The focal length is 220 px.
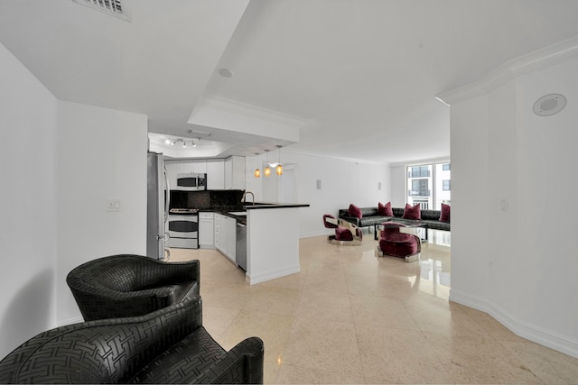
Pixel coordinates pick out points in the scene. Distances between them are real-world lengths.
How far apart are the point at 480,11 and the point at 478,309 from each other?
2796 millimetres

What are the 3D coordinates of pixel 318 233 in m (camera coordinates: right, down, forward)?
(0.91, 1.29, 6.79)

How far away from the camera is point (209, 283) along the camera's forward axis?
3189mm

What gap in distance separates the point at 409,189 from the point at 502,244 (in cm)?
725

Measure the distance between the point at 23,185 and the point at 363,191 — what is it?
26.7ft

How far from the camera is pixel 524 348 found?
5.99ft

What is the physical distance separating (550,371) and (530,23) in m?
2.52

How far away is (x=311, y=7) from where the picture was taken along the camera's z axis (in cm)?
140

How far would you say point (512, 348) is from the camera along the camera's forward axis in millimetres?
1826

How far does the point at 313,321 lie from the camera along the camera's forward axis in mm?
2236

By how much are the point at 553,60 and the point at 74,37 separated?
3500 mm

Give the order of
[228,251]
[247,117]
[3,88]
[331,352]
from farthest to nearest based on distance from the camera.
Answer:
[228,251] → [247,117] → [331,352] → [3,88]

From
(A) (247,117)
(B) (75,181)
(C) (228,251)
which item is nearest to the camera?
(B) (75,181)

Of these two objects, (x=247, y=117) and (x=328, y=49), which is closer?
(x=328, y=49)

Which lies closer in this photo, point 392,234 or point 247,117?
point 247,117

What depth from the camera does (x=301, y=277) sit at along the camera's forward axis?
342 cm

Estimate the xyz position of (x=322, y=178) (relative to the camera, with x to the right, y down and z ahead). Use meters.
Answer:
(1.08, -0.43, 6.98)

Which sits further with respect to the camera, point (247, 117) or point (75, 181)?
point (247, 117)

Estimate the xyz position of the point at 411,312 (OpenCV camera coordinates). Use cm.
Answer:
(134, 132, 239)

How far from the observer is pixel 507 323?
2.10 metres

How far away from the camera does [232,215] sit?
4031 millimetres

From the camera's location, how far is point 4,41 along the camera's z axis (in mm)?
1244

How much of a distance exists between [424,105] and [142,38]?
3.28 metres
